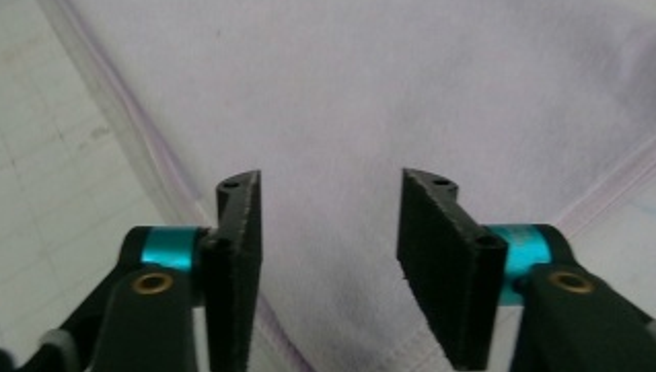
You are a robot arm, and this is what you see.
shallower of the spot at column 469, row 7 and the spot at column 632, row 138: the spot at column 632, row 138
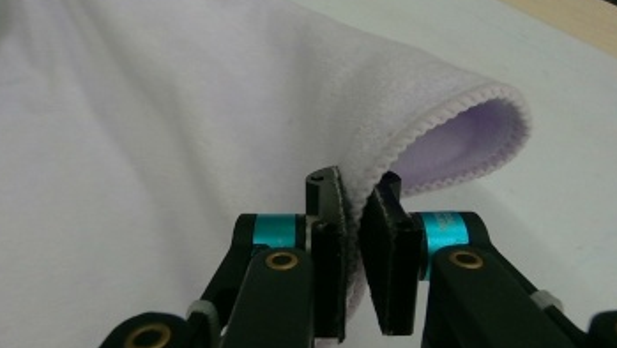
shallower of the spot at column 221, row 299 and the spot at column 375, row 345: the spot at column 221, row 299
